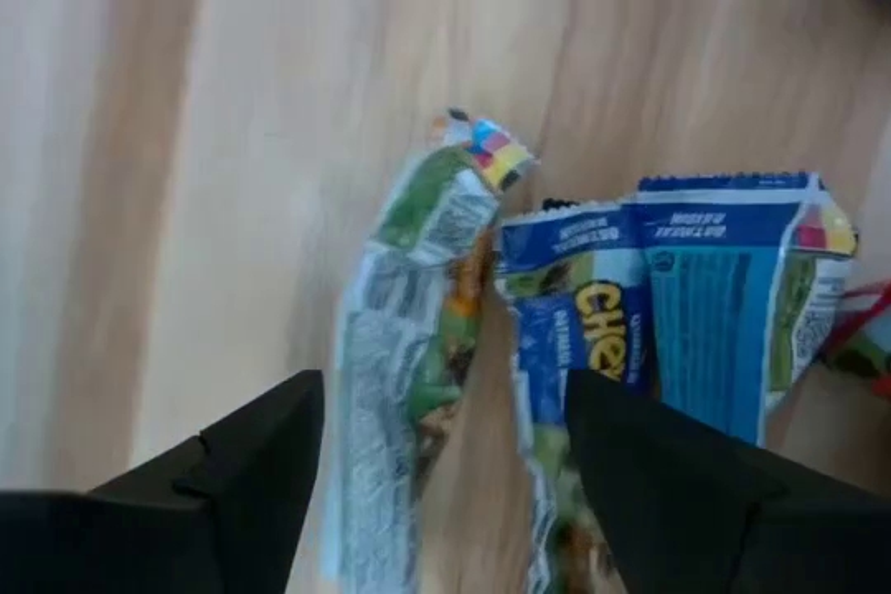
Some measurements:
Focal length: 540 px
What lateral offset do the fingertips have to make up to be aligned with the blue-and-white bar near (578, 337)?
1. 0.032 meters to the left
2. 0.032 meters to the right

2.

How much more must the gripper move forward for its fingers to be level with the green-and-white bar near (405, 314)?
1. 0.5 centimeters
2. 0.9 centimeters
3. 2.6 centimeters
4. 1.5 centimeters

3.

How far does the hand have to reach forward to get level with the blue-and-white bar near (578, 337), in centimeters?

2.1 centimeters

